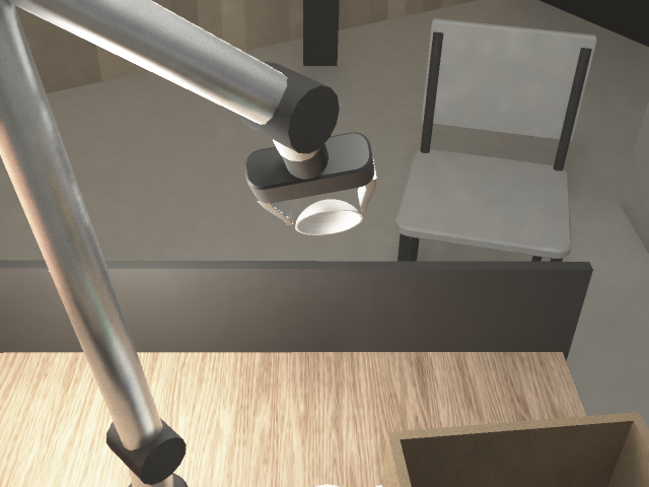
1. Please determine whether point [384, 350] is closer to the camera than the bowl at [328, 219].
No.
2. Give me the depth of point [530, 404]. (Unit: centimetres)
120.8
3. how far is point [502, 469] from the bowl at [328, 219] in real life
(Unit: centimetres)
39.1
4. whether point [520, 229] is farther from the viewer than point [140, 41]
Yes.
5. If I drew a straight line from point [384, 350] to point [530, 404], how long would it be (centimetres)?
24.7
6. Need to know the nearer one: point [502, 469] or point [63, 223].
point [63, 223]
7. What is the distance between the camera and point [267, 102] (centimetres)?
70.0
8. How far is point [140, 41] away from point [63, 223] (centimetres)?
18.1
